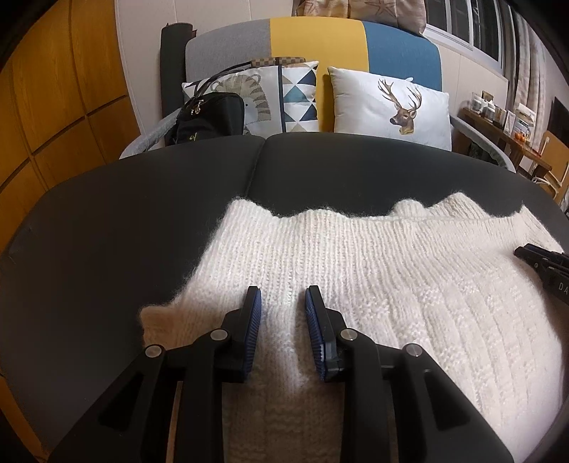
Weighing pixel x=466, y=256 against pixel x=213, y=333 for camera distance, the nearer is pixel x=213, y=333.
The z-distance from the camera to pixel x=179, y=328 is 10.3 cm.
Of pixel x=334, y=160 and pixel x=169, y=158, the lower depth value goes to pixel x=334, y=160.
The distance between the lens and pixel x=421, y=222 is 15.0 cm.
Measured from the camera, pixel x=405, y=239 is 13.7 cm away.
